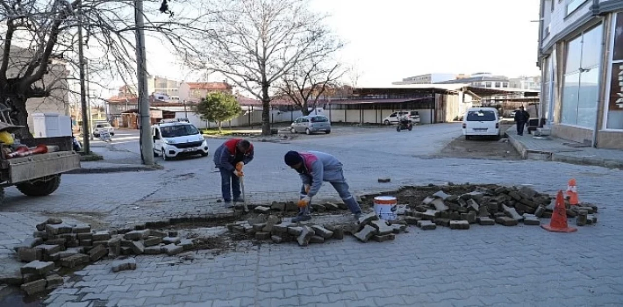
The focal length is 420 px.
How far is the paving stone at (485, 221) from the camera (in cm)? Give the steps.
Endpoints: (477, 220), (495, 221)
Physical size ≈ 24.9 cm
Size in the image = √((495 − 477)² + (221 − 220)²) = 18 px
Depth = focal length × physical size / size in the image = 420 × 24.9 / 18 = 581.0 cm
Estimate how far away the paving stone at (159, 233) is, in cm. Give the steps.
Endpoints: (149, 232), (167, 234)
Physical size ≈ 23.8 cm
Size in the image = √((167 − 149)² + (234 − 232)²) = 18 px
Depth = focal length × physical size / size in the image = 420 × 23.8 / 18 = 555.3 cm
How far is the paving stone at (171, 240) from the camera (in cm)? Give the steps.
Endpoints: (162, 240), (180, 240)
Physical size ≈ 23.3 cm
Size in the image = 180 − 162 = 18 px
Depth = focal length × physical size / size in the image = 420 × 23.3 / 18 = 543.7 cm
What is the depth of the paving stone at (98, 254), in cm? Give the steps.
Endpoints: (89, 258), (107, 248)
Physical size ≈ 24.0 cm
Size in the image = √((107 − 89)² + (258 − 248)²) = 21 px
Depth = focal length × physical size / size in the image = 420 × 24.0 / 21 = 480.0 cm
